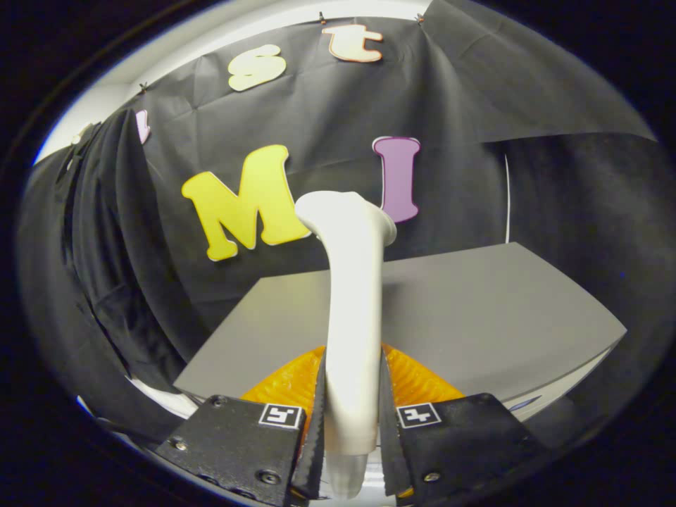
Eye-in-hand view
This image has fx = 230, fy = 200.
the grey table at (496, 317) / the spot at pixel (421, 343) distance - 9.1 cm
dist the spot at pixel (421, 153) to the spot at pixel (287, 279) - 57.6 cm
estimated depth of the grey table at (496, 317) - 18.8 cm
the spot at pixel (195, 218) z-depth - 69.3 cm
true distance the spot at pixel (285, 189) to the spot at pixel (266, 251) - 24.0 cm
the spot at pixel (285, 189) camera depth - 65.8 cm
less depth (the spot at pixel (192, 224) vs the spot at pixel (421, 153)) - the spot at pixel (421, 153)
